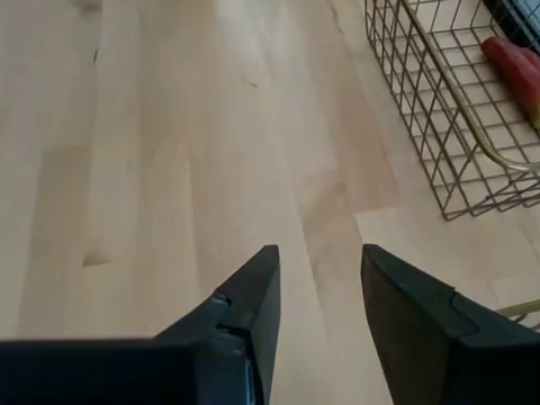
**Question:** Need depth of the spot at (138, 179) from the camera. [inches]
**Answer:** 13.6 inches.

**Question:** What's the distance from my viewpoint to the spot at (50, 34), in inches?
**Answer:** 17.5 inches.

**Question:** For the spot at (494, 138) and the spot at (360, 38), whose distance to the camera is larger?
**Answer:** The spot at (360, 38).

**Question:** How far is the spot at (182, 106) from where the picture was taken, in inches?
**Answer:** 15.2 inches.

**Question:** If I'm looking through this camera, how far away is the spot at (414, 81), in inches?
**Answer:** 15.4 inches.

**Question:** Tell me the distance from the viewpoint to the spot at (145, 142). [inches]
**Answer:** 14.4 inches.

